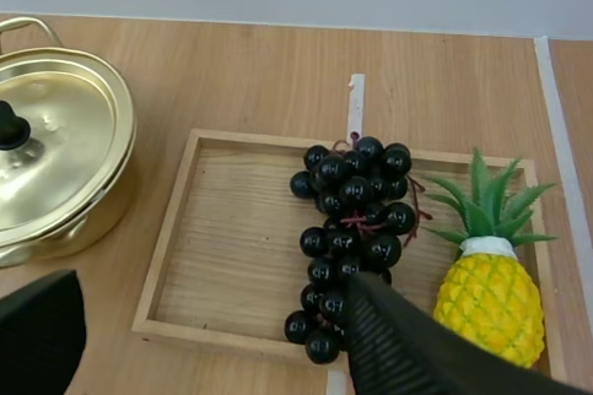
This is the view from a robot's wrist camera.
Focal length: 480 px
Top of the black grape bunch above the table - 6.7 centimetres
